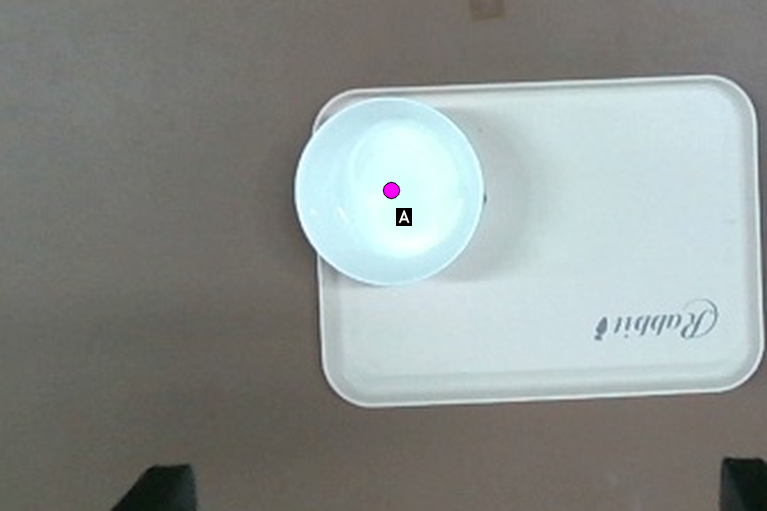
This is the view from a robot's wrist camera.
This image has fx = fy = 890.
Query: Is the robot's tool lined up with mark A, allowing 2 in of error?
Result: No.
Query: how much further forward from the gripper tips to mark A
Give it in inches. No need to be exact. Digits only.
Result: 17
